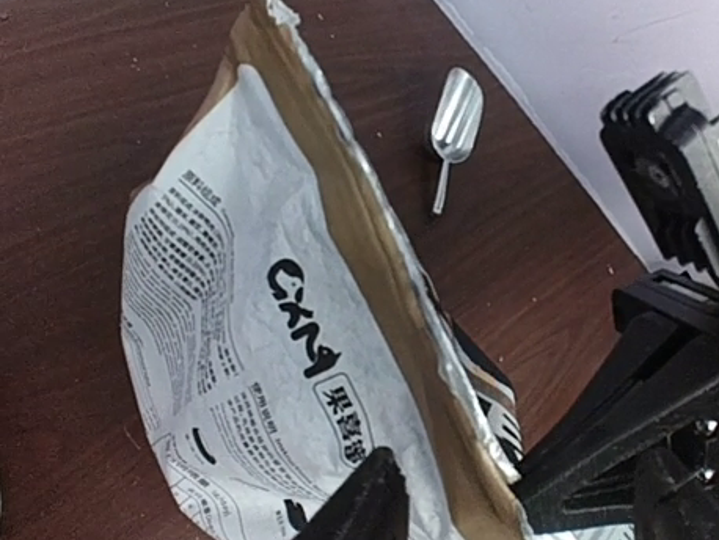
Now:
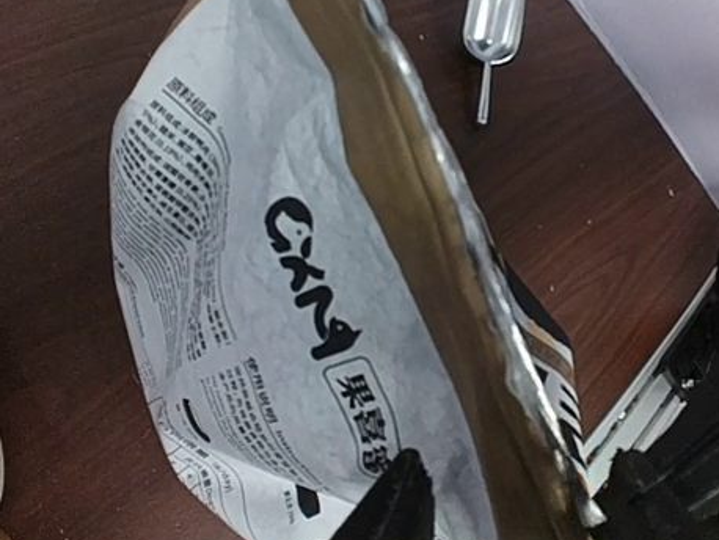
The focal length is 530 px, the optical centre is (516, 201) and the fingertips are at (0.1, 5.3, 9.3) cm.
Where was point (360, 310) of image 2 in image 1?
[339, 337]
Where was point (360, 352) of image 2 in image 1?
[340, 369]
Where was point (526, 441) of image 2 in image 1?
[459, 419]
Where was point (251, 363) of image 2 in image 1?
[256, 387]
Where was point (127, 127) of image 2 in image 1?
[148, 208]
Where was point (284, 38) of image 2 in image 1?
[278, 143]
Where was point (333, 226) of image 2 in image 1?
[319, 278]
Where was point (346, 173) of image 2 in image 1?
[327, 240]
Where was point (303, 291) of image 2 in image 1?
[297, 327]
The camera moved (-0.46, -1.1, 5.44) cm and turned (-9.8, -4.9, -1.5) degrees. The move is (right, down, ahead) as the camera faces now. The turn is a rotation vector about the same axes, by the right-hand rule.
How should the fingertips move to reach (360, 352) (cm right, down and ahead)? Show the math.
In image 1: (340, 369)
Lens distortion: too large to triangulate
Depth: about 13.1 cm
Right of the camera: about -4.1 cm
Down from the camera: about 4.0 cm
From the fingertips = (right, down, depth) - fingertips = (-4.1, 4.0, 13.1) - (0.1, 5.3, 9.3) = (-4.2, -1.3, 3.8) cm
Would closing now pinch that exact spot? no
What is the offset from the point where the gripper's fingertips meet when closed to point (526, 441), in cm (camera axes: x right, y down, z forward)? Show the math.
In image 1: (459, 419)
Lens distortion: large, but it has little effect on this depth
Without the rotation = (459, 419) rotated by (9.8, 4.9, 1.5) degrees = (502, 317)
Shift in y = 317 - 441 = -124 px
Pixels from centre = 317 - 201 = 116 px
Depth = (focal length * move down - pixels from centre * move ahead) / shift = (530 * (-1.1) - 116 * 5.44) / (-124) = (-583 - 631.04) / (-124) = -1214.04 / (-124) = 9.8 cm
Right of the camera: about 0.2 cm
Down from the camera: about 4.7 cm
From the fingertips = (right, down, depth) - fingertips = (0.2, 4.7, 9.8) - (0.1, 5.3, 9.3) = (0.1, -0.6, 0.5) cm
Would closing now pinch that exact spot? maybe
